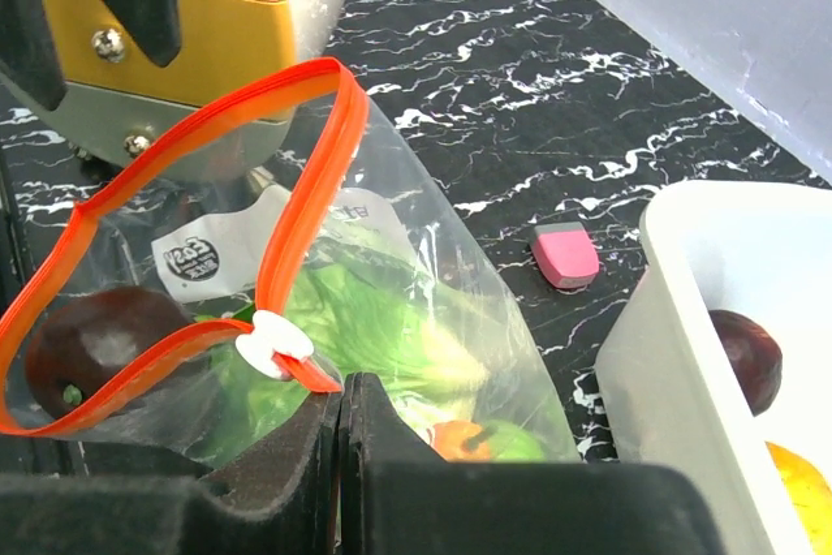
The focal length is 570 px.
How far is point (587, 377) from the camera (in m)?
0.405
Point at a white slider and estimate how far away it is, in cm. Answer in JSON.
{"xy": [276, 338], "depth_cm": 12.5}
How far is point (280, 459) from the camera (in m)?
0.086
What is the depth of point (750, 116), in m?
0.605
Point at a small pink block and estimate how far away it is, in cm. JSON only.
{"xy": [564, 250], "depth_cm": 44.3}
